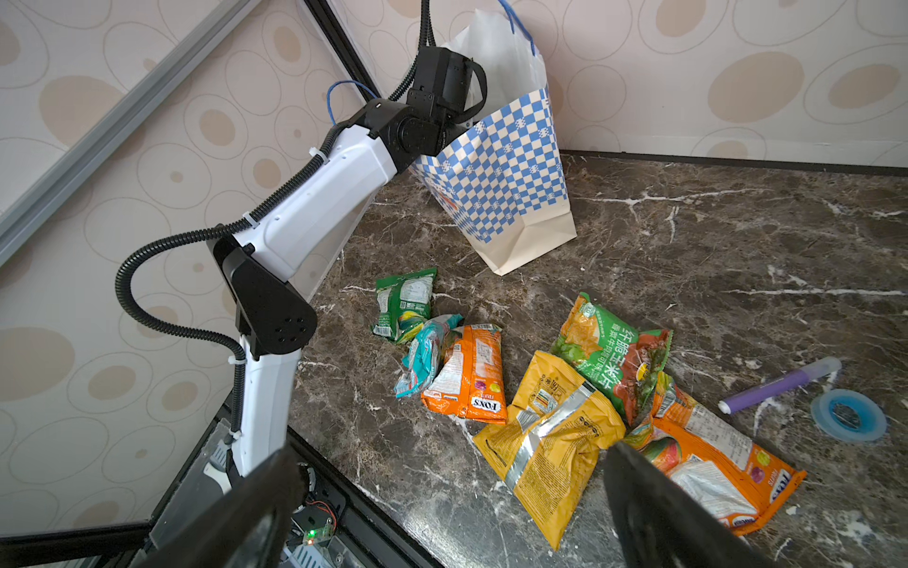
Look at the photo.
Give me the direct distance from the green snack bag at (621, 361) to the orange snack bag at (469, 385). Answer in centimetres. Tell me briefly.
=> Somewhere around 21.1 cm.
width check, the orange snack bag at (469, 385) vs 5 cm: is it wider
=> Yes.
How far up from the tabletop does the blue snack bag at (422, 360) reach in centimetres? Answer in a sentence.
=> It's 10.3 cm tall.
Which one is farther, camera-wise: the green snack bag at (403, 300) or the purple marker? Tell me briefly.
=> Farther: the green snack bag
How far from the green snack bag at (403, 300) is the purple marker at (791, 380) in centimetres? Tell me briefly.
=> Somewhere around 55.2 cm.
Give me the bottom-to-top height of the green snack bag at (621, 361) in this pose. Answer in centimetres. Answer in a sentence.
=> Its top is 4.7 cm up.
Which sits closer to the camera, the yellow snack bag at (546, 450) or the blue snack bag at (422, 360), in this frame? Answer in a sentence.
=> The yellow snack bag is closest.
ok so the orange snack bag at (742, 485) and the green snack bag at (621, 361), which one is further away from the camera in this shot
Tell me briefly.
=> Looks like the green snack bag.
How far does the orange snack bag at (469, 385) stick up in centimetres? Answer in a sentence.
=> I'd say 7.3 cm.
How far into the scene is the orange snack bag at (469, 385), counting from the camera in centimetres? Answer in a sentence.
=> Its depth is about 47.2 cm.
